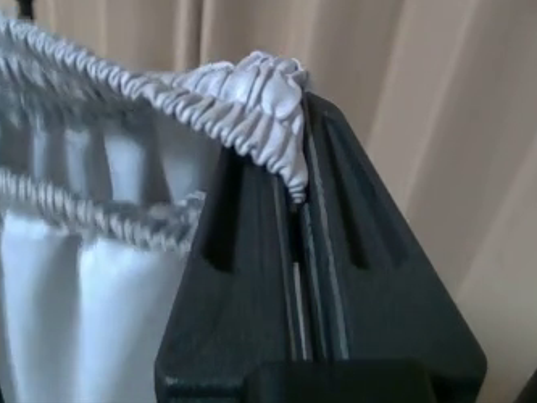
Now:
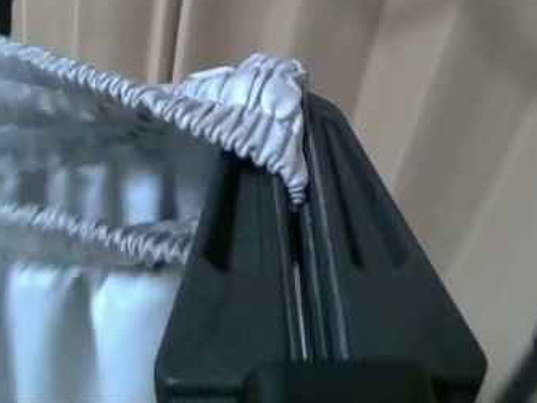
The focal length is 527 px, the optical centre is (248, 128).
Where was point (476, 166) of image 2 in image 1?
[522, 114]
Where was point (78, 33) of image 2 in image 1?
[103, 3]
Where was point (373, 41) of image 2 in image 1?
out of view
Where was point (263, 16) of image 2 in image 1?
out of view
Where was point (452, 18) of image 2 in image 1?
out of view
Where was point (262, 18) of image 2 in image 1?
out of view
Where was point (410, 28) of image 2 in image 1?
out of view
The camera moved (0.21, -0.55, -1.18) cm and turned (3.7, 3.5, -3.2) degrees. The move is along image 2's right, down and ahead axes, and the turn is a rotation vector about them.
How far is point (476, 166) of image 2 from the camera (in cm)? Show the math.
Match in image 1: (522, 114)
Lens distortion: small
Corrected for the turn = (522, 114) rotated by (-3.7, -3.5, 3.2) degrees = (482, 162)
Shift in x = 482 - 476 = 6 px, too small to triangulate
Estimated depth ≈ 63.5 cm
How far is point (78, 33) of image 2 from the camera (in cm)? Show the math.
Match in image 1: (103, 3)
Lens distortion: small
Corrected for the turn = (103, 3) rotated by (-3.7, -3.5, 3.2) degrees = (76, 28)
Shift in y = 28 - 33 = -5 px, too small to triangulate
Estimated depth ≈ 87.7 cm
